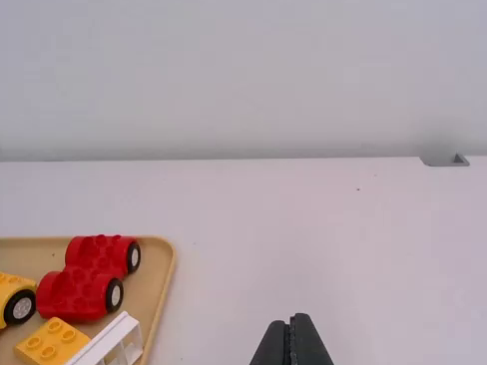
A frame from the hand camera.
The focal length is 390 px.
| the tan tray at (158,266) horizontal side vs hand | left |
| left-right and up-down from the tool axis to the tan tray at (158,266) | left: 4.9 inches; down: 5.8 inches |
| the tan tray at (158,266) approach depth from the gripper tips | 9.2 inches |
